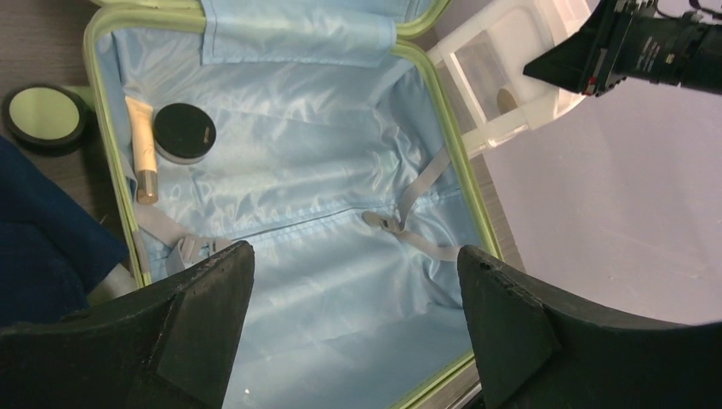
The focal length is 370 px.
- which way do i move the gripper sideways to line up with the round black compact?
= left
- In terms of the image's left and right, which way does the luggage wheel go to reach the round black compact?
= right
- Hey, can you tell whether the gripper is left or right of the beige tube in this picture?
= right
